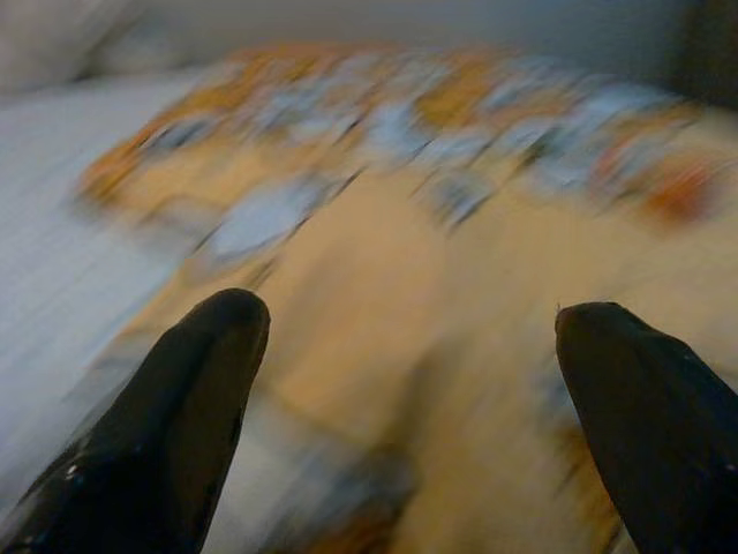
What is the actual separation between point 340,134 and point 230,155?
209 mm

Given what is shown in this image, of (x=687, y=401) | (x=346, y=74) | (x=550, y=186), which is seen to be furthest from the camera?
(x=346, y=74)

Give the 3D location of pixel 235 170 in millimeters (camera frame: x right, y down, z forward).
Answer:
(-136, -106, 469)

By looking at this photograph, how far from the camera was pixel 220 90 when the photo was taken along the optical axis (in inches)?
36.45

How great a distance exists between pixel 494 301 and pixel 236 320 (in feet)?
0.895

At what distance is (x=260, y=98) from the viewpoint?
0.871 meters

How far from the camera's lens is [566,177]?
19.40 inches

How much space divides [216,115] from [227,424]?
78.3cm

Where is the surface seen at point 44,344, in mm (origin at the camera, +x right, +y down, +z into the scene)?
(-221, 46, 316)

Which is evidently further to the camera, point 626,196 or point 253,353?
point 626,196

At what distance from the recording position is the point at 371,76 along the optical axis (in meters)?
1.002

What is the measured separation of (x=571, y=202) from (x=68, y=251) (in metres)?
0.467

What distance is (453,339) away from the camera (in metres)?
0.263

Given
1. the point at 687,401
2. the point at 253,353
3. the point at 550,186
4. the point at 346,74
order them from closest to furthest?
1. the point at 687,401
2. the point at 253,353
3. the point at 550,186
4. the point at 346,74

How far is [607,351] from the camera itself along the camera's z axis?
0.085 meters

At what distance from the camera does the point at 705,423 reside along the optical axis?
0.062m

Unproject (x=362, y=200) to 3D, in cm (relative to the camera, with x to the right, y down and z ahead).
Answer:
(-0.8, -6.0, 37.1)

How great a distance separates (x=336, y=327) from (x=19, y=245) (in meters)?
0.349

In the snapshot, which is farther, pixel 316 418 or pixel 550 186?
pixel 550 186

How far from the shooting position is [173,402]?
64mm

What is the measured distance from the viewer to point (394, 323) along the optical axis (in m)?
0.273

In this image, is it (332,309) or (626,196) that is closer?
(332,309)

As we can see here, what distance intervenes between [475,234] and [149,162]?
37.9cm
